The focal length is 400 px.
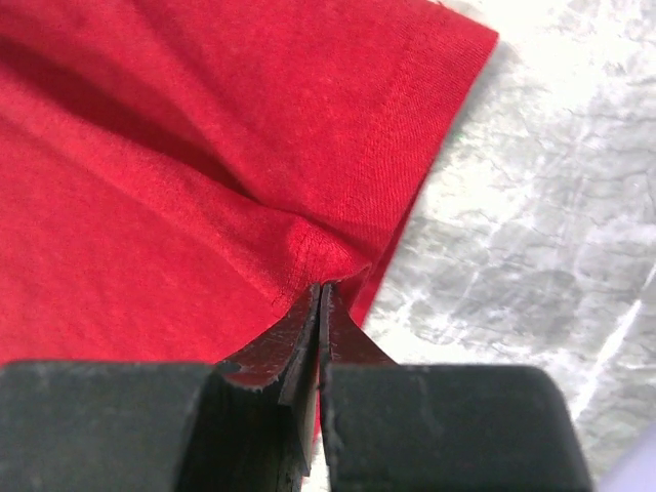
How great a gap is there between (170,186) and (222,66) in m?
0.051

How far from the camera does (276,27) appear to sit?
5.52 inches

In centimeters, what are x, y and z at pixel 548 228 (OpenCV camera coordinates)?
(8.4, -0.6, 15.8)

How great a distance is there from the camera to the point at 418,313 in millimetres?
182

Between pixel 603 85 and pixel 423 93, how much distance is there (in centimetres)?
6.1

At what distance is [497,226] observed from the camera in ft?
0.529

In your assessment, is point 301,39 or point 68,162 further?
point 68,162

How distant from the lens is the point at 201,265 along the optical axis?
0.610 ft

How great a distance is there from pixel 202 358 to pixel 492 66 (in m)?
0.185

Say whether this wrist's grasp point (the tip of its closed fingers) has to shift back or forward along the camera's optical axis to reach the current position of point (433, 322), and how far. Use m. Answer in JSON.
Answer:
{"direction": "forward", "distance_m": 0.033}

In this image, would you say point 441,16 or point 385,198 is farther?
point 385,198

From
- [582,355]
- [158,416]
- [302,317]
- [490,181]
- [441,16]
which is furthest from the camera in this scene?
[582,355]

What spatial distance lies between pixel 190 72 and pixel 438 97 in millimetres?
92

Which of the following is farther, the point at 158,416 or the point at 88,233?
the point at 88,233

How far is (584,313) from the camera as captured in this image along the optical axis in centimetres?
17.0

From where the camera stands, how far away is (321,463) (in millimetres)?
68

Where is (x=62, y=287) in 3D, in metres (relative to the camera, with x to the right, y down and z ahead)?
(-0.138, 0.022, 0.201)

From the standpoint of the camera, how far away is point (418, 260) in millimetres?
172

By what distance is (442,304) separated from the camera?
0.585 ft

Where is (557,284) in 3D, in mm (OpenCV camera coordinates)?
(92, 17, 167)

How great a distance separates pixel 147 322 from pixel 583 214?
8.00 inches

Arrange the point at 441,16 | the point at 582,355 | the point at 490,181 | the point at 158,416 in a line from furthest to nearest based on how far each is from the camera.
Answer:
1. the point at 582,355
2. the point at 490,181
3. the point at 441,16
4. the point at 158,416

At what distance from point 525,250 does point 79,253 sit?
202mm

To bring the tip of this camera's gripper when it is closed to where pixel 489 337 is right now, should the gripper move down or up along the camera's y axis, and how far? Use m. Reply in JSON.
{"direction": "down", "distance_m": 0.024}

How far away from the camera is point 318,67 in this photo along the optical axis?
144 millimetres

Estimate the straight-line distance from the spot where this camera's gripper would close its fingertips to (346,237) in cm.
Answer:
2.8

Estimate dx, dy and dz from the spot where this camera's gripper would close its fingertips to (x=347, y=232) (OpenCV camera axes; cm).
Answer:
(1.0, -2.3, 1.5)
